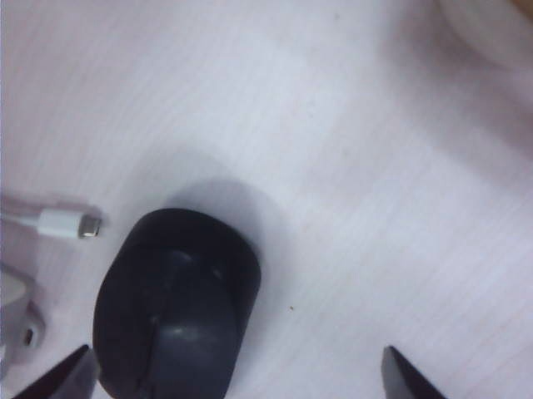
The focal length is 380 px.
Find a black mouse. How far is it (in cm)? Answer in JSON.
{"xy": [180, 286], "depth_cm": 13.8}
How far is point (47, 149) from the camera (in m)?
0.174
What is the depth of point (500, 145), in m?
0.142
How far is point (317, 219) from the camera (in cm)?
15.9
